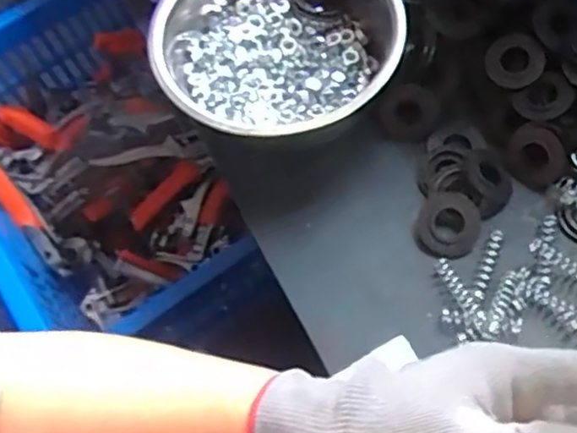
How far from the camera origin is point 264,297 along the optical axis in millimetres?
716

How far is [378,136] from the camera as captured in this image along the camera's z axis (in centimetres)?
49.2

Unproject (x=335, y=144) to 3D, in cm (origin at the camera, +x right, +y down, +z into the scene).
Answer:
(3.7, -5.5, 48.9)

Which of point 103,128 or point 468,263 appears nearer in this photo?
point 468,263

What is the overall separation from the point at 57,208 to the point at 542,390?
0.754 metres

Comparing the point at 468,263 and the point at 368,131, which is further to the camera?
the point at 368,131

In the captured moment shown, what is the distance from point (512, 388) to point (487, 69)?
292mm

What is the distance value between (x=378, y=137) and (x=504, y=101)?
0.101m

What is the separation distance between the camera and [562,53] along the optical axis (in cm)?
44.8

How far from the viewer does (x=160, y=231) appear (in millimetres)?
918

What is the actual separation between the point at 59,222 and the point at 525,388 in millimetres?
756

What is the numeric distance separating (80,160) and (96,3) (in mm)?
207

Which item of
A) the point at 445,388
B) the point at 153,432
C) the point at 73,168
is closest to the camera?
the point at 445,388

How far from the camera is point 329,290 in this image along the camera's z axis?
46.5 centimetres

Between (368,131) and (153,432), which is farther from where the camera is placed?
(368,131)

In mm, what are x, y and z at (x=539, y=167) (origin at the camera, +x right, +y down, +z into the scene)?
(184, -35, 456)

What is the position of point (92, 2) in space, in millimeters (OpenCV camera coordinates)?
(-253, -282, 874)

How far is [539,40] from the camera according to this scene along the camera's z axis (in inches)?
17.86

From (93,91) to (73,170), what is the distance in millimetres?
160

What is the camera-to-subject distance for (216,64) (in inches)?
20.03

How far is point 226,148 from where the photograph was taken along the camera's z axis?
18.67 inches

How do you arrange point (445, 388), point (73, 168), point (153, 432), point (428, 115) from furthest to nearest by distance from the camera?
point (73, 168) → point (428, 115) → point (153, 432) → point (445, 388)

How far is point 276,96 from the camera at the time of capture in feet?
1.643
